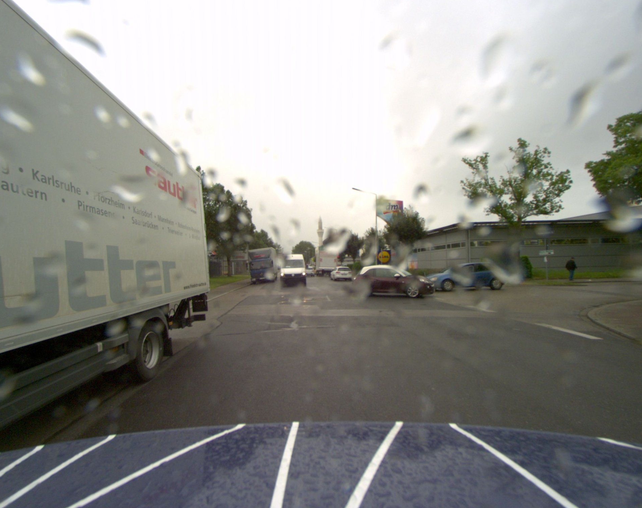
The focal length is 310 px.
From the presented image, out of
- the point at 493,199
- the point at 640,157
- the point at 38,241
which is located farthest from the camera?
the point at 493,199

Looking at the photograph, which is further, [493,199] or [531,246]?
[531,246]

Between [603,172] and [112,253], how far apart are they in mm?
18455

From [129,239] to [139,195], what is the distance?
27.9 inches

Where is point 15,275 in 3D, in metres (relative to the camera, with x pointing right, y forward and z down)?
(-2.33, 2.13, 0.16)

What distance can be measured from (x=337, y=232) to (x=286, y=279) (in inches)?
851

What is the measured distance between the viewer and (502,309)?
1110 centimetres

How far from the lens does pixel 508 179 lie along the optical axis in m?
23.8

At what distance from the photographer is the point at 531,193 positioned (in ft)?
67.3

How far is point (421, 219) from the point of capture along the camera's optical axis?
29.3 meters

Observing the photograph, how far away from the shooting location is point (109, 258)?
332 centimetres

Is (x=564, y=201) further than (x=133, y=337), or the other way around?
(x=564, y=201)

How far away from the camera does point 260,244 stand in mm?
63221

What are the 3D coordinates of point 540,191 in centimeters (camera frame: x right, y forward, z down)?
(1355, 2068, -382)

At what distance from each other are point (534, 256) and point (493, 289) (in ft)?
56.7

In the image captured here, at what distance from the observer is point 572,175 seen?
20491 mm

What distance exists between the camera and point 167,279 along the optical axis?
479cm

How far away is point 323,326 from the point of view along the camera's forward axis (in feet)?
27.9

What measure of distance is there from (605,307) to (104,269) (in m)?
14.9

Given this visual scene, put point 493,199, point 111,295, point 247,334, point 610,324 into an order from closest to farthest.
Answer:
point 111,295
point 247,334
point 610,324
point 493,199

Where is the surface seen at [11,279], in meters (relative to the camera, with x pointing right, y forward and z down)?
(-2.33, 2.10, 0.19)

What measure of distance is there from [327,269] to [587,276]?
26731 millimetres

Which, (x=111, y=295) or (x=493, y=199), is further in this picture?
(x=493, y=199)
